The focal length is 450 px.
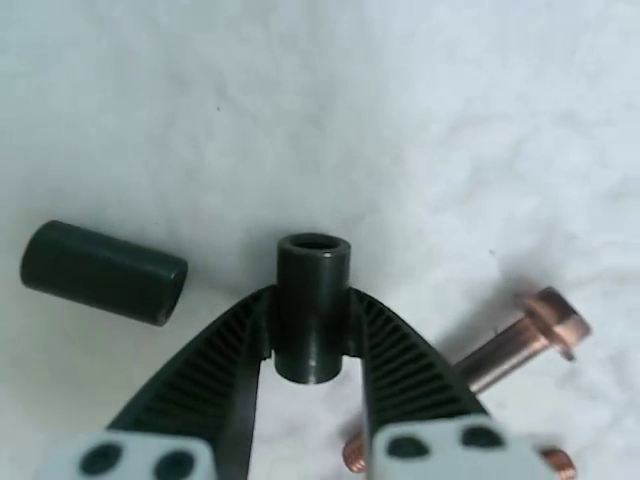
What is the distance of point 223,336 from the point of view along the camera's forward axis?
0.108 metres

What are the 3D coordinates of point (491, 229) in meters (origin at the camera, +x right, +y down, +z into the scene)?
(0.044, -0.003, 0.123)

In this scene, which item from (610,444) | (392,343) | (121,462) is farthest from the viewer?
(610,444)

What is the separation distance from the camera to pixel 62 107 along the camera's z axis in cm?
11.7

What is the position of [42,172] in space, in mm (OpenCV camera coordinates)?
(-77, -18, 121)

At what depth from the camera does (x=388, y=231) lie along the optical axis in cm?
12.4

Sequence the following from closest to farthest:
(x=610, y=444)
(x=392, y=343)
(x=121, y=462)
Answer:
1. (x=121, y=462)
2. (x=392, y=343)
3. (x=610, y=444)

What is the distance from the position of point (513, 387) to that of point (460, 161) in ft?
0.230

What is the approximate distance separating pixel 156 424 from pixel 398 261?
0.238ft

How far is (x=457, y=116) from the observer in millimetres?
116

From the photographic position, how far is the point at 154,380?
0.094 m

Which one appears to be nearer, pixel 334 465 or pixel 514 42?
pixel 514 42

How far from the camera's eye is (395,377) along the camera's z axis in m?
0.093

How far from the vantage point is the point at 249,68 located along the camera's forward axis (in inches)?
4.46

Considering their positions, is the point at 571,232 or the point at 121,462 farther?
the point at 571,232

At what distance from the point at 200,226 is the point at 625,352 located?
127 mm

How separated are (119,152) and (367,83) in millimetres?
67

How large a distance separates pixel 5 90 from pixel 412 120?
0.344ft

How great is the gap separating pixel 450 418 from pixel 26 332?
0.123 meters

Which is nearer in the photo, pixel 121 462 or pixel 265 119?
pixel 121 462

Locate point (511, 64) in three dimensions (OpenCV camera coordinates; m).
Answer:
(0.045, -0.044, 0.112)

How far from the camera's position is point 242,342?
10.7cm

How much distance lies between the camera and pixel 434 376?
0.303 feet
